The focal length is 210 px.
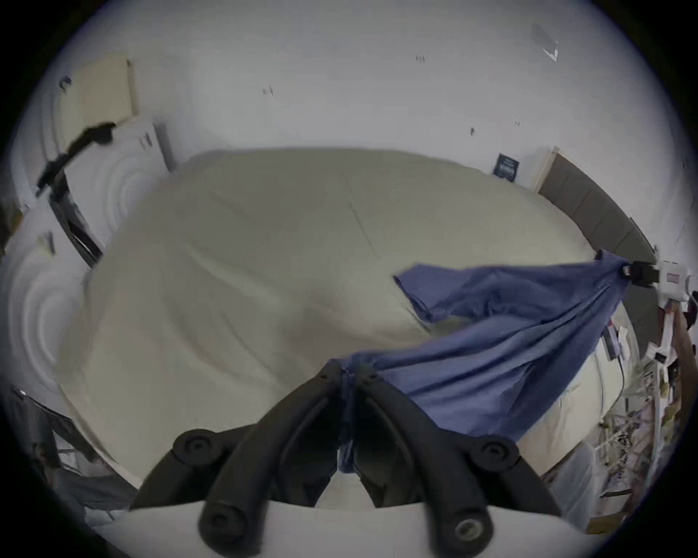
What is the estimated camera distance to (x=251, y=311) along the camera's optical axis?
0.957 feet

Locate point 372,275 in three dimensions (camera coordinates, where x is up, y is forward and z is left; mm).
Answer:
(7, 345, -39)

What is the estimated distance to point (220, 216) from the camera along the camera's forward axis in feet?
1.403

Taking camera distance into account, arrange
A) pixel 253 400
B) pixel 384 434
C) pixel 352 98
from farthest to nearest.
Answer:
pixel 352 98 → pixel 253 400 → pixel 384 434

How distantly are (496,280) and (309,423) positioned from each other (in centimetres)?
38.1

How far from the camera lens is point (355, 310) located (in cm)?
30.5

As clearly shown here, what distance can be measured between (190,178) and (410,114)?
97.2cm

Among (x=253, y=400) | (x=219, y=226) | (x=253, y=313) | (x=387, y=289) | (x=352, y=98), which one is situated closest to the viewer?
(x=253, y=400)

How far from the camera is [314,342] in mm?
272

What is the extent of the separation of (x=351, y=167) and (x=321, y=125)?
35.7 cm

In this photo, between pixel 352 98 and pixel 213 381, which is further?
pixel 352 98

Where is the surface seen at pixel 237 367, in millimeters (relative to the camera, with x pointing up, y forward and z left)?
(-120, 240, 153)

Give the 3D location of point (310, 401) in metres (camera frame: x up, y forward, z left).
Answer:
(-0.049, 0.073, 0.016)

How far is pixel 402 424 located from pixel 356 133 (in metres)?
1.025

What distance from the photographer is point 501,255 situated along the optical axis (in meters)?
0.413

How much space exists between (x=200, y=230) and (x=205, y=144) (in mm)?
778

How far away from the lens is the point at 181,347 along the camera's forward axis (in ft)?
0.797

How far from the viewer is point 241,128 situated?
716 millimetres

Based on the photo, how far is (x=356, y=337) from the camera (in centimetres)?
28.0

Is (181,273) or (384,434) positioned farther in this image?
(181,273)

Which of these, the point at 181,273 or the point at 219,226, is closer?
the point at 181,273

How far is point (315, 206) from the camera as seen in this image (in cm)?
46.1

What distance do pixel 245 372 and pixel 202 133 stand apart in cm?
114.9
